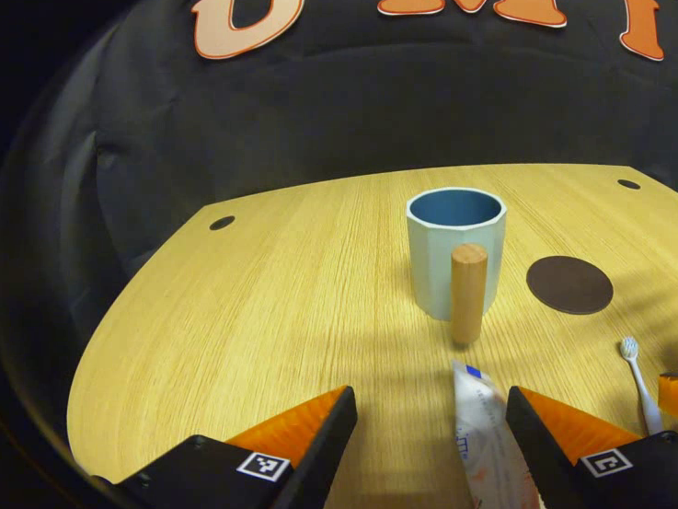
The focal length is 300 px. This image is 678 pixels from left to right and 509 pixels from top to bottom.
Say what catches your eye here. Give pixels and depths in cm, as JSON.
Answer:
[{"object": "tabletop", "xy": [247, 297], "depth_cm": 32.4}, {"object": "toothpaste", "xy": [497, 463], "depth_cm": 10.2}]

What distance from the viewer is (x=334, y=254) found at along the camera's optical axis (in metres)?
0.353

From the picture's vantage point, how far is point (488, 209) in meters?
0.210

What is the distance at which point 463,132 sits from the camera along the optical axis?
49.5 centimetres

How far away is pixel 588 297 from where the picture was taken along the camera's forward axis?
0.193m

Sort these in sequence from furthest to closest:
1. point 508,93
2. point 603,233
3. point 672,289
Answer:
point 508,93
point 603,233
point 672,289

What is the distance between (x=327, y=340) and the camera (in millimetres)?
244

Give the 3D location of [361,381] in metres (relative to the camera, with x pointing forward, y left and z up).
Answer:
(0.200, -0.012, -0.106)

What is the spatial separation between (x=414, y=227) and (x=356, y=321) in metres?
0.110

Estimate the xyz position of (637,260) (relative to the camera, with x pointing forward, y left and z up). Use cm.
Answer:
(20.5, -33.4, -0.3)

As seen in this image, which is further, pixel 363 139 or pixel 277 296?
pixel 363 139

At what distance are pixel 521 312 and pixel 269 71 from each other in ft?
2.056

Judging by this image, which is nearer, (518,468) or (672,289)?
(518,468)

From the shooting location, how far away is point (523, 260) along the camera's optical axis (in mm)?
261

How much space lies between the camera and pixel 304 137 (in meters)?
0.557

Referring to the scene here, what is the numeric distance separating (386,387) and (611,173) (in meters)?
0.657

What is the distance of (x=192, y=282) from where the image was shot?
0.385 metres

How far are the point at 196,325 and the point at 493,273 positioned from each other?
1.026 ft
